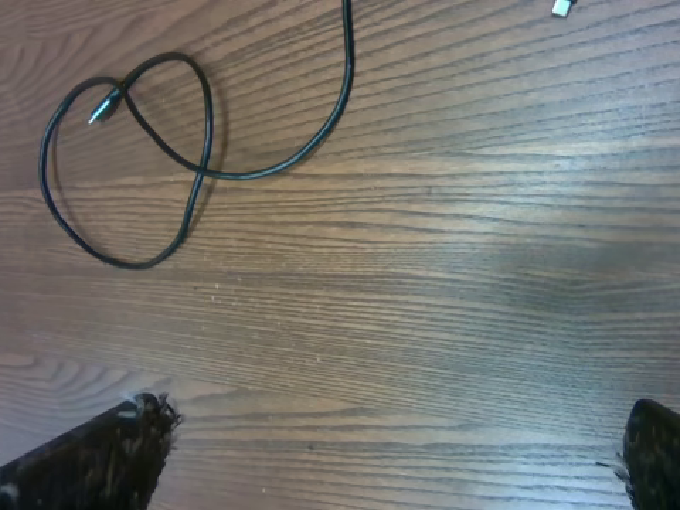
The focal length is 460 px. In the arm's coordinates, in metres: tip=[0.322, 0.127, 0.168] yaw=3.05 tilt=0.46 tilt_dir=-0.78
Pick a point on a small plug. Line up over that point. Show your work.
Small plug: pixel (111, 104)
Going straight down, the gripper lands at: (518, 273)
Error right in the picture ≈ -0.313 m
Error up in the picture ≈ 0.111 m
Picture right, in the arm's axes = (cos(yaw), sin(yaw)) = (cos(3.05), sin(3.05)) = (-0.996, 0.091)
Picture up, in the arm's axes = (-sin(yaw), cos(yaw)) = (-0.091, -0.996)
Move = error right × picture right + error up × picture up = -0.313 × (-0.996, 0.091) + 0.111 × (-0.091, -0.996) = (0.302, -0.139) m
Goal = tip + move = (0.322, 0.127) + (0.302, -0.139) = (0.624, -0.012) m
Distance to move = √(0.302² + (-0.139)²) = 0.332 m
Already lined up (within 0.02 m)? 0.332 ≥ 0.02, so no
